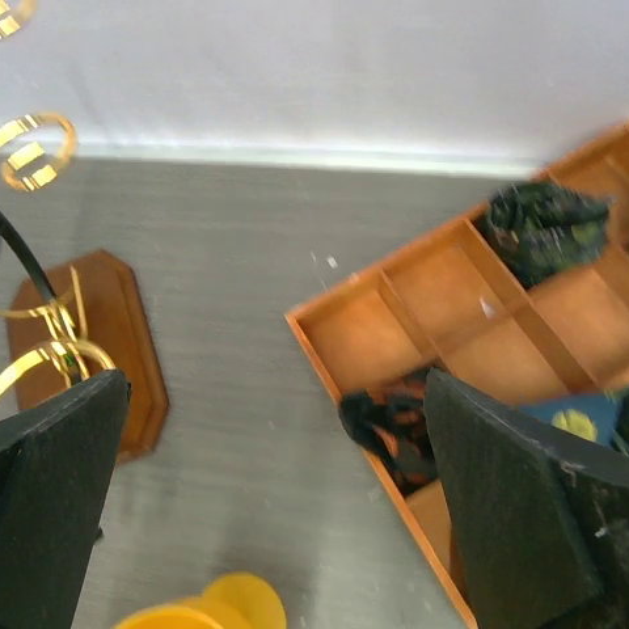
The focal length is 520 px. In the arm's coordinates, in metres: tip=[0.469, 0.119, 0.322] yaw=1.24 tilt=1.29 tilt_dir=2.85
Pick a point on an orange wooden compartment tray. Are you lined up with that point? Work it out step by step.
Orange wooden compartment tray: pixel (440, 302)
Where the gripper would land if lowered straight down: (332, 489)
Error right in the picture ≈ 0.103 m
Error up in the picture ≈ 0.155 m
Picture right, in the arm's axes = (cos(yaw), sin(yaw)) = (cos(1.24), sin(1.24)) = (0.325, 0.946)
Picture up, in the arm's axes = (-sin(yaw), cos(yaw)) = (-0.946, 0.325)
Move = error right × picture right + error up × picture up = 0.103 × (0.325, 0.946) + 0.155 × (-0.946, 0.325) = (-0.113, 0.148) m
Target = tip + move = (0.469, 0.119) + (-0.113, 0.148) = (0.356, 0.267) m
Length of the move = √((-0.113)² + 0.148²) = 0.186 m
Lined up (within 0.02 m)? 0.186 ≥ 0.02, so no
